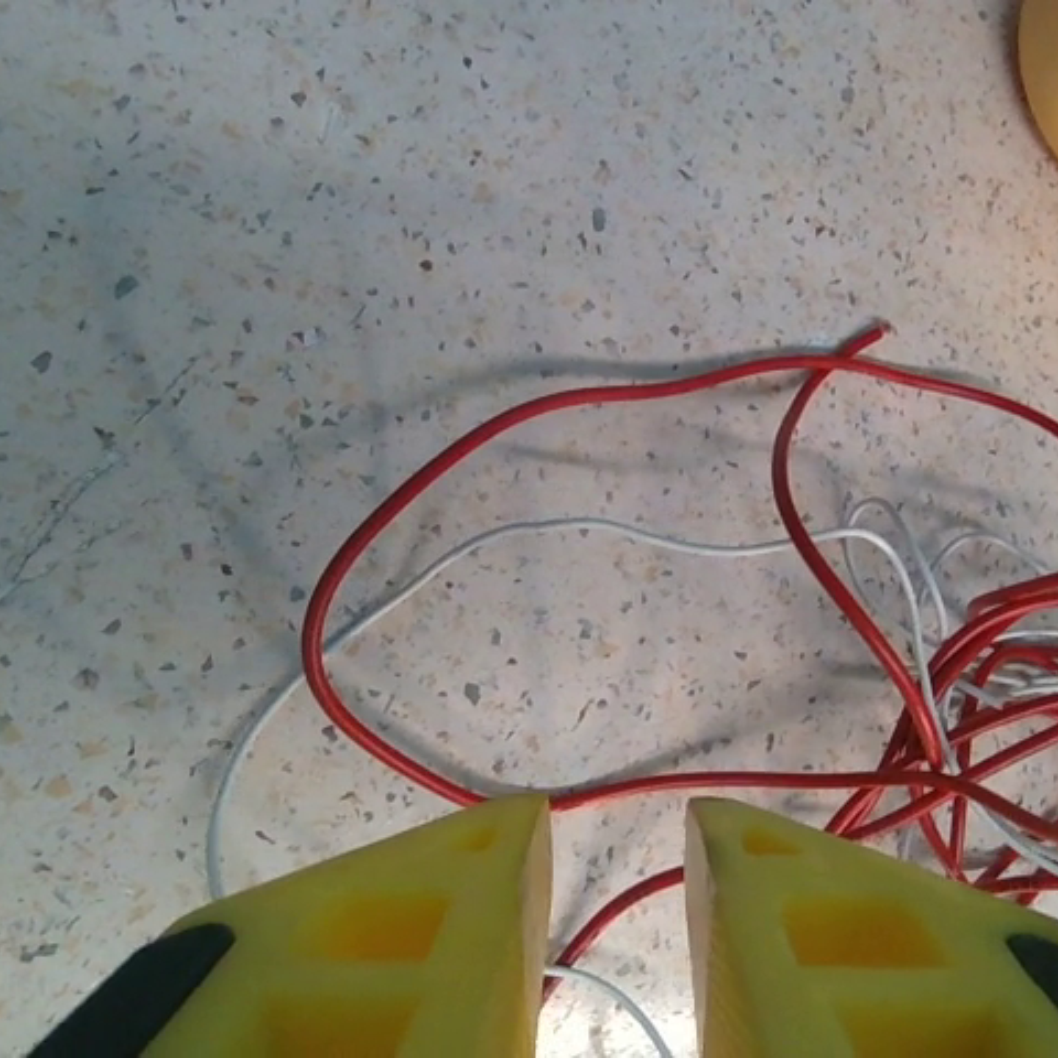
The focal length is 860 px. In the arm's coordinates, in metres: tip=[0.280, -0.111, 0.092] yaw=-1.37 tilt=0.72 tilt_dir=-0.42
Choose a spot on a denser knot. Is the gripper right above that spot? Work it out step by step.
Denser knot: pixel (1048, 706)
Where the gripper would land: (427, 740)
Offset right in the image ≈ 0.135 m
Offset up in the image ≈ 0.003 m
Image right, in the arm's axes = (cos(yaw), sin(yaw)) = (cos(-1.37), sin(-1.37)) = (0.199, -0.980)
Image up, in the arm's axes = (-sin(yaw), cos(yaw)) = (0.980, 0.199)
Move = offset right × image right + offset up × image up = 0.135 × (0.199, -0.980) + 0.003 × (0.980, 0.199) = (0.030, -0.132) m
Target = tip + move = (0.280, -0.111) + (0.030, -0.132) = (0.310, -0.243) m
Distance to move = √(0.030² + (-0.132)²) = 0.135 m
Lined up (within 0.02 m)? 0.135 ≥ 0.02, so no
